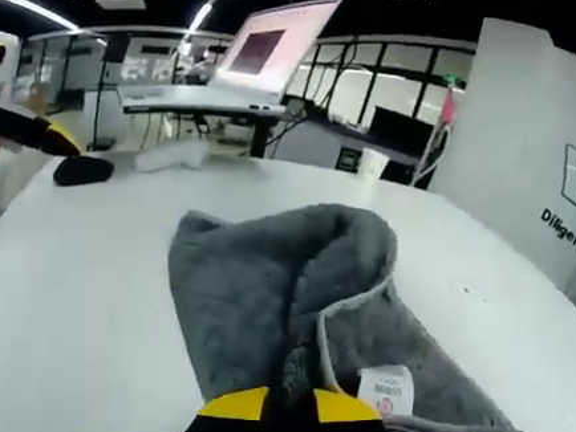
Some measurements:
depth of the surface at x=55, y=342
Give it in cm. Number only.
14.6
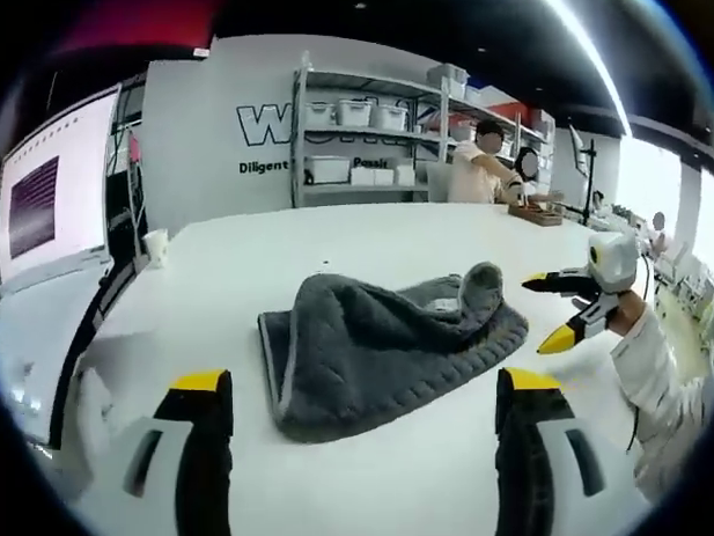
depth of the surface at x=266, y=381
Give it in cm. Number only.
20.6
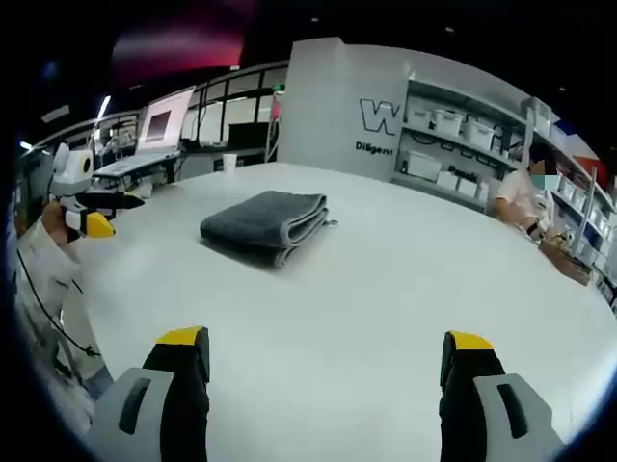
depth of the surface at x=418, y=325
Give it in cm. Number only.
20.3
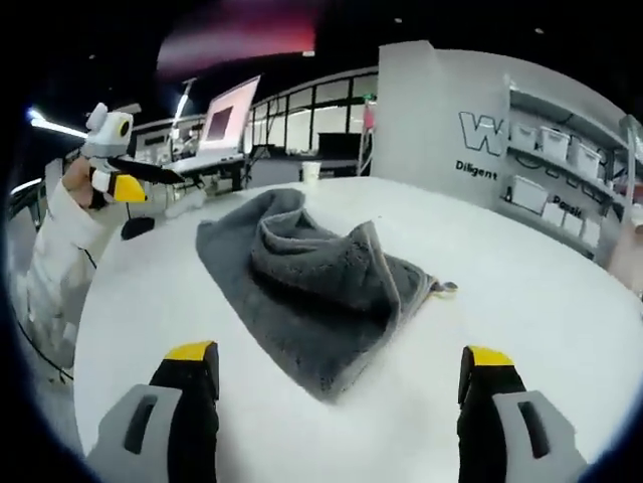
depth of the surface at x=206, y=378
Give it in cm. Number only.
6.5
